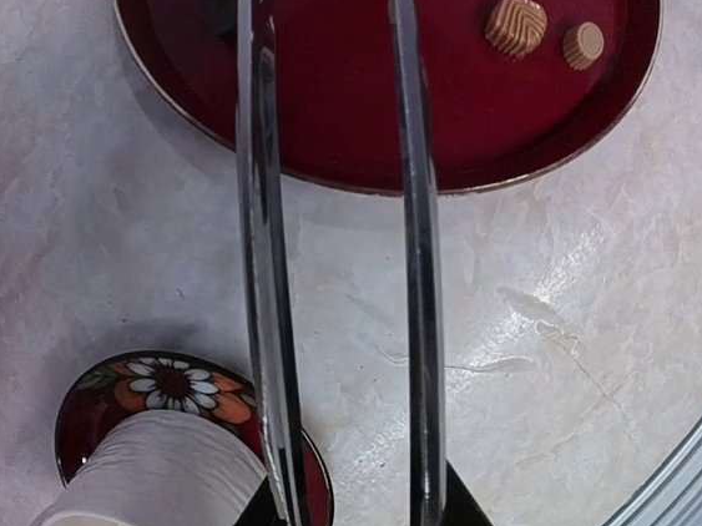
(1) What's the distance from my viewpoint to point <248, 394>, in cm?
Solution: About 19.6 centimeters from the camera.
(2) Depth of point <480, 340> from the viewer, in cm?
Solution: The camera is 21.3 centimeters from point <480, 340>.
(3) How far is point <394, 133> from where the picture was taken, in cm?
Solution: Depth: 19.8 centimeters.
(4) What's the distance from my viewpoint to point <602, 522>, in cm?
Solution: Its depth is about 22.9 centimeters.
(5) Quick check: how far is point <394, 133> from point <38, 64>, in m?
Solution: Best guess: 0.208 meters.
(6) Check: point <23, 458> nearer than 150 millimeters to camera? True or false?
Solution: false
